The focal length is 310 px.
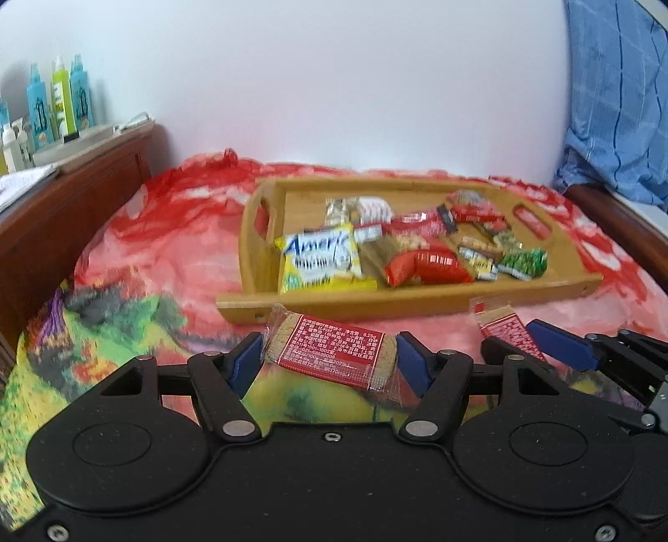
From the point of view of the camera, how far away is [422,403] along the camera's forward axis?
0.070m

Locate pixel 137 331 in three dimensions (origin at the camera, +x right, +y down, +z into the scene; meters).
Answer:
(-0.164, 0.058, 0.221)

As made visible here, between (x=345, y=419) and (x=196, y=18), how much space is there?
707 millimetres

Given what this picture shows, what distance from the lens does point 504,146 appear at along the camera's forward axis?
1.992ft

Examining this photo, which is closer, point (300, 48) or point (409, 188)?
point (409, 188)

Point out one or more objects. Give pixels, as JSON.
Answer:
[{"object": "wooden tray", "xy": [267, 307]}]

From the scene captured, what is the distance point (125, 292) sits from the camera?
0.851ft

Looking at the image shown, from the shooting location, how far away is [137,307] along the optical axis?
24.4 centimetres

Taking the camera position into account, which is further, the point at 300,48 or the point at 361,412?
the point at 300,48

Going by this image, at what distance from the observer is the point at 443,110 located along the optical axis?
1.871ft

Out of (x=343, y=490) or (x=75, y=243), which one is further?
(x=75, y=243)

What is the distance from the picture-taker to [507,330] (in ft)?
0.567

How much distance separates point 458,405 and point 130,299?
290mm

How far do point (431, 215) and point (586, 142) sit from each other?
55.1 centimetres

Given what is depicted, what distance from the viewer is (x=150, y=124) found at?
0.520 m

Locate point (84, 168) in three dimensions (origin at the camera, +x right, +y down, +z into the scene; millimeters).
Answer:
(-364, -139, 335)

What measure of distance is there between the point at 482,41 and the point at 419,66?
16.2 centimetres

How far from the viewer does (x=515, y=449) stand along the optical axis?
0.153 feet
